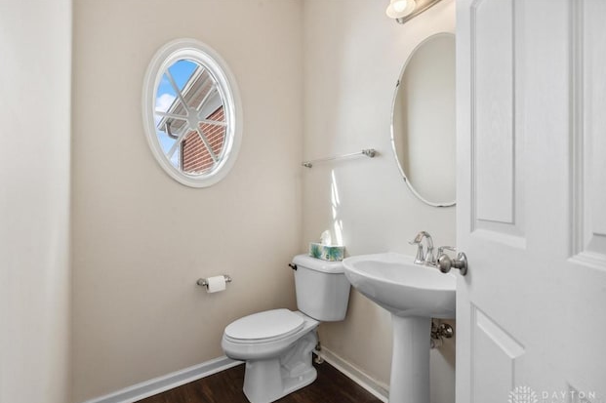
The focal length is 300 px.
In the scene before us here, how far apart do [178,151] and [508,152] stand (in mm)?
1833

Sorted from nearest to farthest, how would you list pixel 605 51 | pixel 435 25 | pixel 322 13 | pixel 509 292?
pixel 605 51 < pixel 509 292 < pixel 435 25 < pixel 322 13

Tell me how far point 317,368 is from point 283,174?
1.36 meters

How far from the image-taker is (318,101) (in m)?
2.20

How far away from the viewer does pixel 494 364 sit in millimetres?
664

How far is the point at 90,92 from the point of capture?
5.27 ft

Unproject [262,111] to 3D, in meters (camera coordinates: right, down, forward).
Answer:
(-0.29, -0.65, 2.19)

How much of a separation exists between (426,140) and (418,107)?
0.17m

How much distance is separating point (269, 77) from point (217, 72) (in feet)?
1.24

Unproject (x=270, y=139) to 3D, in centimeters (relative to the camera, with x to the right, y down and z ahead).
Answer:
(-24, -45, 222)

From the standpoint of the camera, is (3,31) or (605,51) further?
(3,31)

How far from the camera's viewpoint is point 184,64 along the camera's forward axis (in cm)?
201

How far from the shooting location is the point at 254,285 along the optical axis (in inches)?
83.8

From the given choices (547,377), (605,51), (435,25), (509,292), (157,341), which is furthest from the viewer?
(157,341)

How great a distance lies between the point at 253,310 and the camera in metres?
2.12

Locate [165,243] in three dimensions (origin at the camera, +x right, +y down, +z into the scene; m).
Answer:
(-0.82, 0.25, 1.82)

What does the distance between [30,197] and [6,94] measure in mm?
285

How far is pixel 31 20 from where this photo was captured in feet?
2.30

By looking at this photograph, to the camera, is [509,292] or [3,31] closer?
[3,31]

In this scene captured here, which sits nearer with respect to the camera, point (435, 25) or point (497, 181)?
point (497, 181)

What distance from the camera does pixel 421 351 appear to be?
126 centimetres

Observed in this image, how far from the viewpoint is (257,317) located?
72.8 inches

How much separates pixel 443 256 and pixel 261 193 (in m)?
1.55
